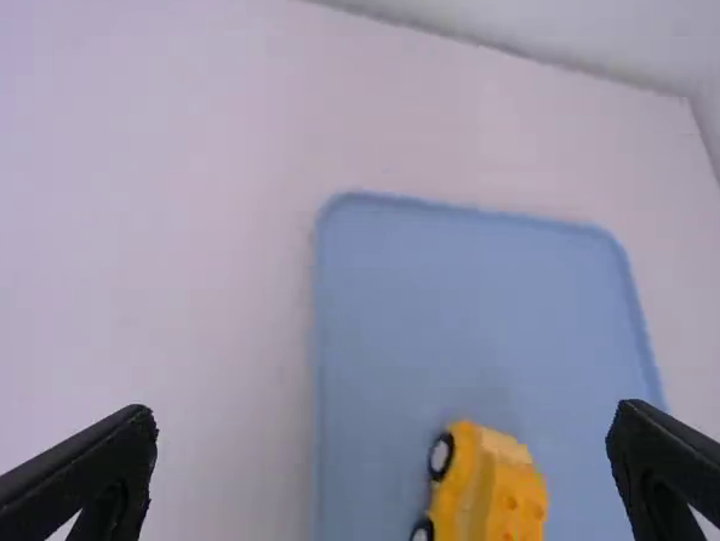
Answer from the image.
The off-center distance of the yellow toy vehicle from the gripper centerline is 5.3 cm to the right.
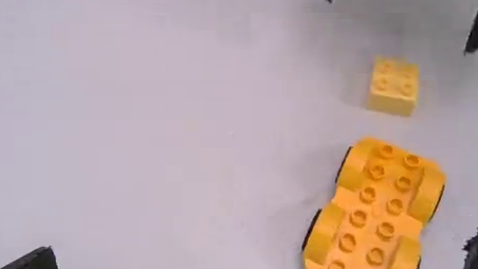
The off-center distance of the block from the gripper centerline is 9.4 cm to the right.
